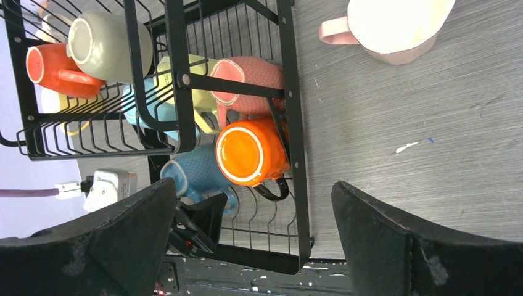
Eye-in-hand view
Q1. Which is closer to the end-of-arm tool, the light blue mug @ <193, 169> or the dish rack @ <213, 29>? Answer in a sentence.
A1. Closest is the light blue mug.

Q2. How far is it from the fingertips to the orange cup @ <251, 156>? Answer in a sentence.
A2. I'd put it at 18 cm.

